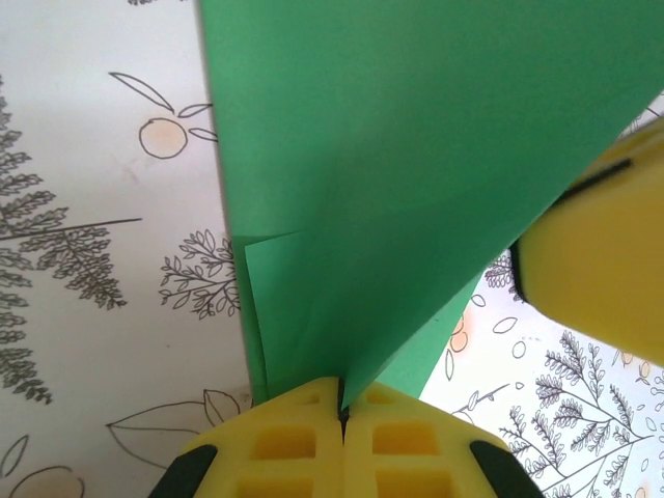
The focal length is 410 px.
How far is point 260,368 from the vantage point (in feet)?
0.289

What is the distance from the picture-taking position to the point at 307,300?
0.308 feet

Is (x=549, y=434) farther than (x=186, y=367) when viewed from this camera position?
Yes

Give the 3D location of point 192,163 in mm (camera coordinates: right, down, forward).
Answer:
(-28, -17, 80)

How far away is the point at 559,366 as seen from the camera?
0.142 meters

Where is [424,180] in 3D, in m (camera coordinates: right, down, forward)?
(0.021, -0.017, 0.097)

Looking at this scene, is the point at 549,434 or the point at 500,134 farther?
the point at 549,434

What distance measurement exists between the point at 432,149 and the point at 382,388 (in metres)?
0.056

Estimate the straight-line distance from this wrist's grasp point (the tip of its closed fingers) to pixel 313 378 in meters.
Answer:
0.008

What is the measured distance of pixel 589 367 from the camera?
0.497 ft

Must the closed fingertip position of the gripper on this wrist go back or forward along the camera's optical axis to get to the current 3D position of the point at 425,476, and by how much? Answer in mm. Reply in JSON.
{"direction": "back", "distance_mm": 37}

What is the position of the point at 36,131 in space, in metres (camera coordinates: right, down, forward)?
(-0.051, -0.020, 0.068)

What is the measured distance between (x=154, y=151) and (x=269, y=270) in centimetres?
3.3

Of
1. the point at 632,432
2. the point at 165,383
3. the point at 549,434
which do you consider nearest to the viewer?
the point at 165,383

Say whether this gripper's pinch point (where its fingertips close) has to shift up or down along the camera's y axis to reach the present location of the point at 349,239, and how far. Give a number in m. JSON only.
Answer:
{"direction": "up", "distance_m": 0.037}

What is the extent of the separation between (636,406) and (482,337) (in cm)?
10.3

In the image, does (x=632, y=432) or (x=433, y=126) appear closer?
(x=433, y=126)

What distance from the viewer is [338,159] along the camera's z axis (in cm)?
9.5

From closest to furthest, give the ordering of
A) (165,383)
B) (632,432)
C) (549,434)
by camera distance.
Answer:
(165,383)
(549,434)
(632,432)

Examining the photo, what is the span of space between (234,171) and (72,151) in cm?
2.9

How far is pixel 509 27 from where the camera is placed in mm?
96

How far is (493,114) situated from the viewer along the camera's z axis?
96 mm

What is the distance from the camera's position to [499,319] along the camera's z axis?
126 mm

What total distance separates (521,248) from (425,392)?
6.2 cm

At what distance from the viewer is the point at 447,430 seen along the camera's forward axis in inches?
2.62

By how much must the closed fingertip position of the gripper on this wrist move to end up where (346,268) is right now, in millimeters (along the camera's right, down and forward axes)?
(1, -30, 2)

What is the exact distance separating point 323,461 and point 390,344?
0.129 ft
